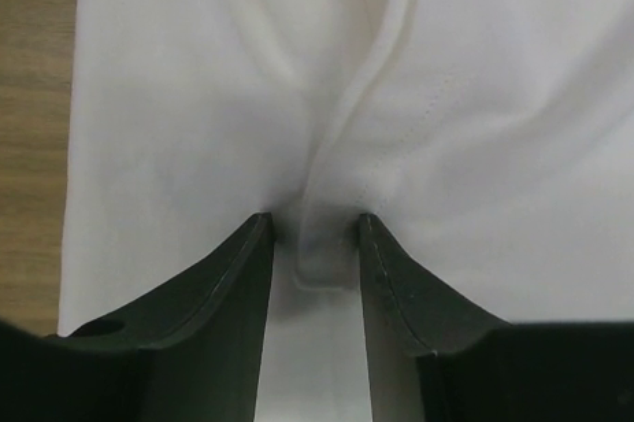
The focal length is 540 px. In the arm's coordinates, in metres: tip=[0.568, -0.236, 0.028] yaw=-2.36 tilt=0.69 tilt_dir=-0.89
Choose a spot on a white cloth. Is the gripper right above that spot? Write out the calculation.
White cloth: pixel (486, 36)
Where the gripper would land: (312, 223)
Gap right in the picture ~ 0.047 m
Gap up in the picture ~ 0.052 m
Picture right, in the arm's axes = (cos(yaw), sin(yaw)) = (cos(-2.36), sin(-2.36)) = (-0.710, -0.704)
Picture up, in the arm's axes = (-sin(yaw), cos(yaw)) = (0.704, -0.710)
Move = gap right * picture right + gap up * picture up = 0.047 * (-0.710, -0.704) + 0.052 * (0.704, -0.710) = (0.003, -0.070) m
New position = tip + move = (0.568, -0.236) + (0.003, -0.070) = (0.571, -0.306) m
Distance to move = sqrt(0.003**2 + (-0.070)**2) = 0.070 m
Lined up (within 0.02 m)? 0.070 >= 0.02, so no
